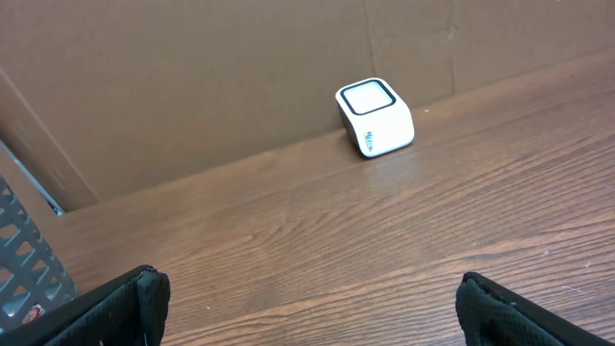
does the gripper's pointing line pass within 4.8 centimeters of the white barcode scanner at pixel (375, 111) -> No.
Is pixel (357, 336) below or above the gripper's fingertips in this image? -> Below.
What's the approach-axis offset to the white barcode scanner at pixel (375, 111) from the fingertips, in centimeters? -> 39.7 centimeters.
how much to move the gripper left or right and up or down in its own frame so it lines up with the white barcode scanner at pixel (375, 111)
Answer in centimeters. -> Right by 10.0 centimeters and down by 5.2 centimeters.
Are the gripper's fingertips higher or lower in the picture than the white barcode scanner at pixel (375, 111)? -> Lower.
